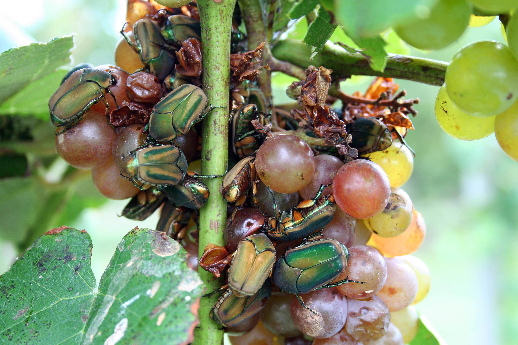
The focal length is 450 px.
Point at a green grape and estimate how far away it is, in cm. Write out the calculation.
Position in the image: (460, 120)
Endpoints: (435, 104), (486, 135)
Apparent size = sqrt((486 - 435)**2 + (135 - 104)**2) = 60 px
Physical size ~ 1.7 cm
Depth = focal length * physical size / apparent size = 450 * 1.7 / 60 = 12.8 cm
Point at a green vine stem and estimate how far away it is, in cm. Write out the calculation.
Position in the image: (361, 64)
Endpoints: (273, 50), (444, 73)
Apparent size = sqrt((444 - 273)**2 + (73 - 50)**2) = 173 px
Physical size ~ 5.9 cm
Depth = focal length * physical size / apparent size = 450 * 5.9 / 173 = 15.3 cm
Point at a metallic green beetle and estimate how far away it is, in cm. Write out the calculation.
Position in the image: (311, 266)
Endpoints: (272, 278), (348, 254)
Apparent size = sqrt((348 - 272)**2 + (278 - 254)**2) = 80 px
Physical size ~ 2.2 cm
Depth = focal length * physical size / apparent size = 450 * 2.2 / 80 = 12.4 cm
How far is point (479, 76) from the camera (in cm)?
10.4
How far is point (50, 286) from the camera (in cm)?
12.8
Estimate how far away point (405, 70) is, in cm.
14.8
